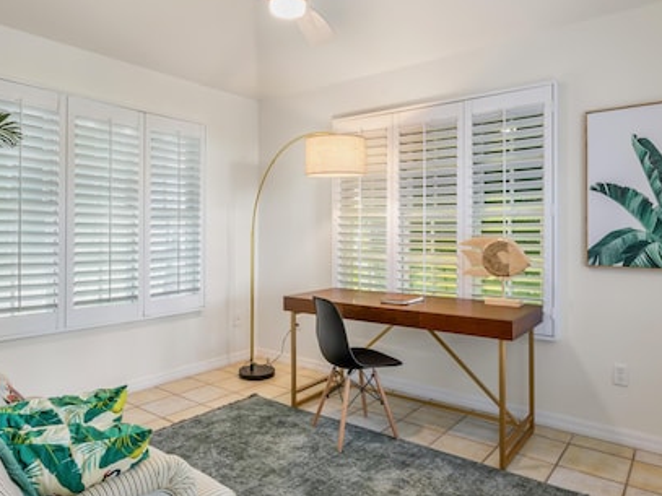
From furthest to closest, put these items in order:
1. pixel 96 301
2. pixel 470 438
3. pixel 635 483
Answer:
pixel 96 301
pixel 470 438
pixel 635 483

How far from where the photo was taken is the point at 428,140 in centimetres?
353

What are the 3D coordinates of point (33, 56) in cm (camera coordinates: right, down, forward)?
(-200, -129, 318)

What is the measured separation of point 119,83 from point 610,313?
12.4 ft

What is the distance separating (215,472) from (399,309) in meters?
1.38

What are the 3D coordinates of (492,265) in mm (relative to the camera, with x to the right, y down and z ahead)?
(1019, 111, 3033)

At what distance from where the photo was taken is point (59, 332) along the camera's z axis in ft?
10.9

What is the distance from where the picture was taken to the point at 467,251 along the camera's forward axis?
3.11m

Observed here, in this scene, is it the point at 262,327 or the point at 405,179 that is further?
the point at 262,327

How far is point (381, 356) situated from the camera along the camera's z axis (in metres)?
3.03

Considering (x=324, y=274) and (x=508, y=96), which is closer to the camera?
(x=508, y=96)

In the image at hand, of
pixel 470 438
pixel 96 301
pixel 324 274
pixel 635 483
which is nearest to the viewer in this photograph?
pixel 635 483

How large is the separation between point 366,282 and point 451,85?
164 centimetres

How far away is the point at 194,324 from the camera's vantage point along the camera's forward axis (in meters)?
4.23

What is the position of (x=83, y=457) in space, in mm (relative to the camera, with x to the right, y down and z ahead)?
(-595, 504, 1161)

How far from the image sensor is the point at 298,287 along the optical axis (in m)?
4.41

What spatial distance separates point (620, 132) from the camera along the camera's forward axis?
2.78 metres

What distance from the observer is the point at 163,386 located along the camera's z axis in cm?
391

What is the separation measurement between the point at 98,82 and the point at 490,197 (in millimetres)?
2972

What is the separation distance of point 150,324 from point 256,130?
2.09m

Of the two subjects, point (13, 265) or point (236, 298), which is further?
point (236, 298)

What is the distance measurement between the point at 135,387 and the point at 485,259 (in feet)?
9.26

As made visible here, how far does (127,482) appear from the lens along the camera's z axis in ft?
3.90
